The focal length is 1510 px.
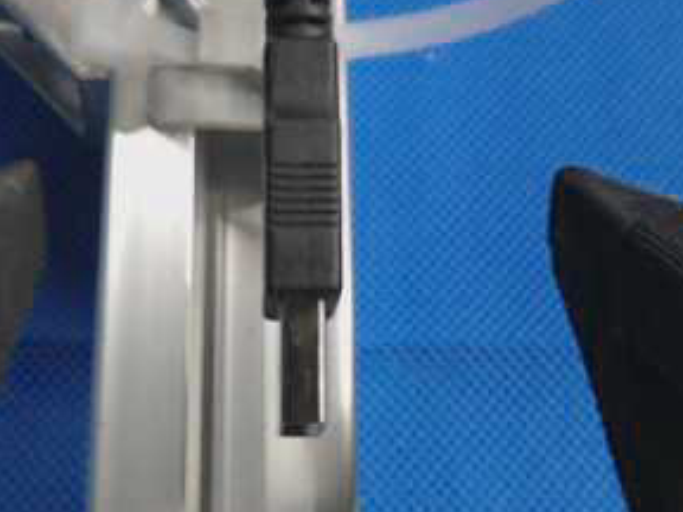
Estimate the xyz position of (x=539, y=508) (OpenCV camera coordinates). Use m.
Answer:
(0.025, 0.032, 0.198)

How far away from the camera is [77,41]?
0.576 ft

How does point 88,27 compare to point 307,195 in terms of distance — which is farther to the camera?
point 88,27

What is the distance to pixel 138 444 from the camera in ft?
0.548

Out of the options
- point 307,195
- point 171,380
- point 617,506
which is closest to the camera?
point 307,195

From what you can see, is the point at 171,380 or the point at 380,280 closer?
the point at 171,380

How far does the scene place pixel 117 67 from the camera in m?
0.179

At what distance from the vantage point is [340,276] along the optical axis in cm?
14.7

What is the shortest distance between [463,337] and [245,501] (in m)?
0.049

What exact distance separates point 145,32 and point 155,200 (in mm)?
20

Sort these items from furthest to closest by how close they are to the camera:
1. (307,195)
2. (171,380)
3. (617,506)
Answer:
1. (617,506)
2. (171,380)
3. (307,195)

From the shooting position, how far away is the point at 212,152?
0.187 metres

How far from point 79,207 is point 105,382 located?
0.045 m

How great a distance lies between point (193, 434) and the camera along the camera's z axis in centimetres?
17.1

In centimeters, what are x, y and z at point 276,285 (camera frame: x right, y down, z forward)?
(-0.6, 0.3, 14.5)

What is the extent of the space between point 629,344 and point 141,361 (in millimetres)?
60

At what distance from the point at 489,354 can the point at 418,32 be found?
48 mm

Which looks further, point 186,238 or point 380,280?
point 380,280

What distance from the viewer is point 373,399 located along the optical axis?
0.202 meters

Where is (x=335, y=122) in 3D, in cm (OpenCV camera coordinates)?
(-0.1, -1.3, 15.2)

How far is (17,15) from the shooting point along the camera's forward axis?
0.194 metres

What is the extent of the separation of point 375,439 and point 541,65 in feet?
0.210

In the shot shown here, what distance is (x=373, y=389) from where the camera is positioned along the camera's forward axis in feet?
0.663
